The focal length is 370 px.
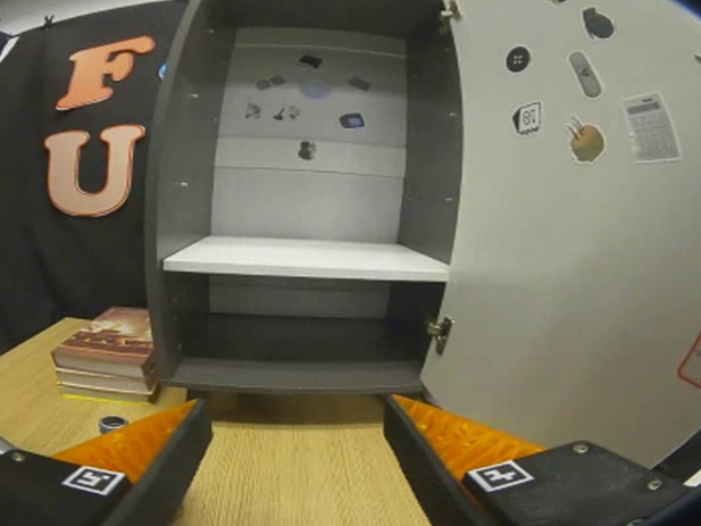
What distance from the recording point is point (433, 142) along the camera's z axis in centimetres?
27.0

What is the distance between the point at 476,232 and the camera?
207mm

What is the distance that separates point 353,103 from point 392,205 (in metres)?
0.117

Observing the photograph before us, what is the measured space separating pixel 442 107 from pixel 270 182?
0.170m

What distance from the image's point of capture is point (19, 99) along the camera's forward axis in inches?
14.16

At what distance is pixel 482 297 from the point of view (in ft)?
0.646

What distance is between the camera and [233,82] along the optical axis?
0.959 ft

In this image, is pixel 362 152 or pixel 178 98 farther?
pixel 362 152

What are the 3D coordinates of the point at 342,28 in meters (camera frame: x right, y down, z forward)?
(0.004, -0.266, 0.294)

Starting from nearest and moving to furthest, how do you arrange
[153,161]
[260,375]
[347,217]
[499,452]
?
[499,452], [153,161], [260,375], [347,217]

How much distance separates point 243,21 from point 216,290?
31.4 cm

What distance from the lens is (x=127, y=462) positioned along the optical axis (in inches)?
2.80

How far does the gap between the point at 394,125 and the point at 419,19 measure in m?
0.126

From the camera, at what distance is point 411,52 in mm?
298

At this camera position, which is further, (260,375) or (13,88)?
(13,88)

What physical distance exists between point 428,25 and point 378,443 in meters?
0.402

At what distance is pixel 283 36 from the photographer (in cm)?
29.0

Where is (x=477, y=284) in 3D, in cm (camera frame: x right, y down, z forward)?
(7.5, 1.4, 20.2)

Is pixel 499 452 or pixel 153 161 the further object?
pixel 153 161

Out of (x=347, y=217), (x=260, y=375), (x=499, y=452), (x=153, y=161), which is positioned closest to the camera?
(x=499, y=452)

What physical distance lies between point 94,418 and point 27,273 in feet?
1.399

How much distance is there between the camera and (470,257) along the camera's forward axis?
212 millimetres

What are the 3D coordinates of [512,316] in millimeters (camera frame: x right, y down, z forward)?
(83, 30, 169)
